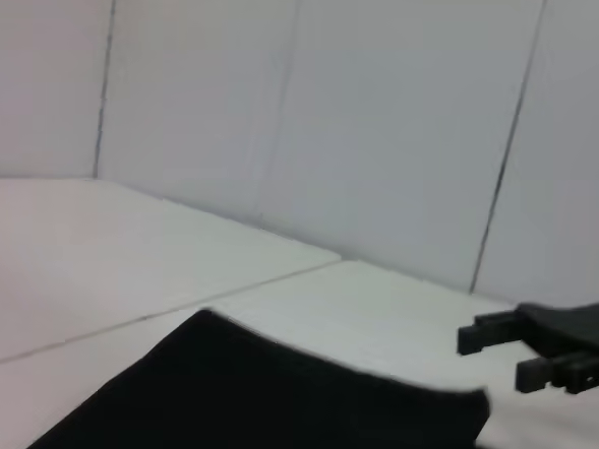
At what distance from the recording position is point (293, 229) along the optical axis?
986 mm

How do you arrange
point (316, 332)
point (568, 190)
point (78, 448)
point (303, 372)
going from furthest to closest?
point (568, 190)
point (316, 332)
point (303, 372)
point (78, 448)

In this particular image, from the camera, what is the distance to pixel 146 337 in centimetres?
53.0

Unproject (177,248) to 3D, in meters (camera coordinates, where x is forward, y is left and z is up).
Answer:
(0.805, 0.159, -0.031)

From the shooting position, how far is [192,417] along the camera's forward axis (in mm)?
403

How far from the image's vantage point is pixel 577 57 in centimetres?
77.4

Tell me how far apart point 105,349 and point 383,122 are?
547 mm

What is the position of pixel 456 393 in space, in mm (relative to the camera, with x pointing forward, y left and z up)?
(504, -126, -137)

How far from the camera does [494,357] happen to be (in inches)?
25.26

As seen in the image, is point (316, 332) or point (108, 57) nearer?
point (316, 332)

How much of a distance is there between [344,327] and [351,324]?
1.7cm

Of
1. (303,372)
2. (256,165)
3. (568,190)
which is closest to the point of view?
(303,372)

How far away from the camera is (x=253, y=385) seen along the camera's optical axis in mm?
456

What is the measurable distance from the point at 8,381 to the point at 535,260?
649 mm

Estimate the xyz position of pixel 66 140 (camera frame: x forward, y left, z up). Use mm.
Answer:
(1083, 407, 147)

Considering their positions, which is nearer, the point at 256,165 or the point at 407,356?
the point at 407,356

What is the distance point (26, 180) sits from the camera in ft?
3.397

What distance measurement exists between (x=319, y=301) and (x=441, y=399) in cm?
24.9

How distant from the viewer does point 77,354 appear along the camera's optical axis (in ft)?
1.567

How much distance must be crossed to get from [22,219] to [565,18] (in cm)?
72.7

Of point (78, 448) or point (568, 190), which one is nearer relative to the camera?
point (78, 448)

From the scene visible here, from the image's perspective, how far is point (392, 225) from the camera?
910mm

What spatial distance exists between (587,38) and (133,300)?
0.614 meters
